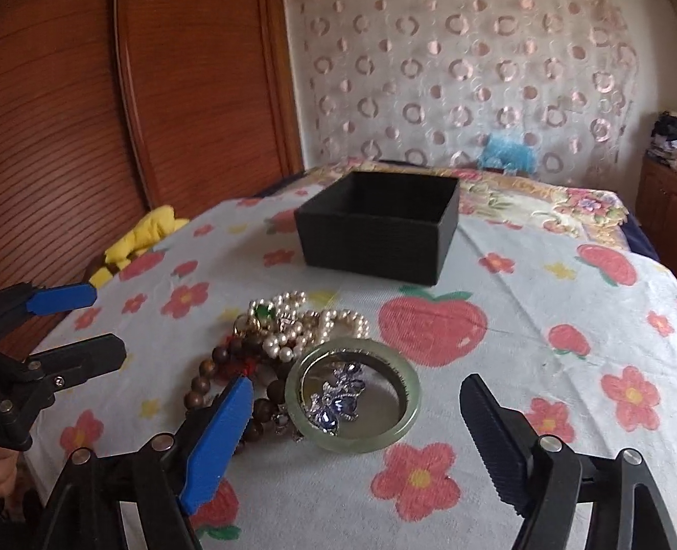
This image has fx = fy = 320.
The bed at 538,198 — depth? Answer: 104.8 cm
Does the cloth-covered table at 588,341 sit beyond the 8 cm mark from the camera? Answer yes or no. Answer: yes
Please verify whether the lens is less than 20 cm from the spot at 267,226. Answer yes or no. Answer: no
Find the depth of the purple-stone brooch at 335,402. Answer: 15.6 cm
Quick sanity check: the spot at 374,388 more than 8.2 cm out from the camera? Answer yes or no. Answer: yes
